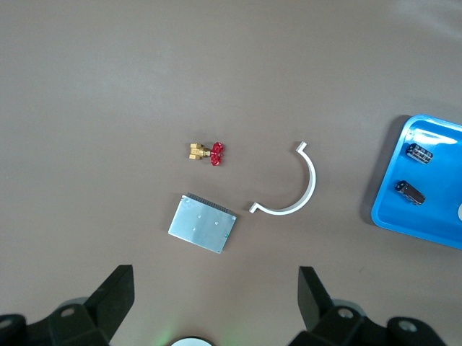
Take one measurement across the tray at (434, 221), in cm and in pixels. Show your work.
Physical size ≈ 26.4 cm
Edges: (415, 236), (446, 121)
Size in pixels = √((446 − 415)² + (236 − 121)²) = 119 px
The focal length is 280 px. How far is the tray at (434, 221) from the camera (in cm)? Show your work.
Distance from the camera = focal length × physical size / size in pixels = 280 × 26.4 / 119 = 62.1 cm
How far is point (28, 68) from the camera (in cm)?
61.3
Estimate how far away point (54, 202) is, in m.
0.666
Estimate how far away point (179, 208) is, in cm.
62.8
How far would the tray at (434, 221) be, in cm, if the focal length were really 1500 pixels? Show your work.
Distance from the camera = focal length × physical size / size in pixels = 1500 × 26.4 / 119 = 332.8 cm
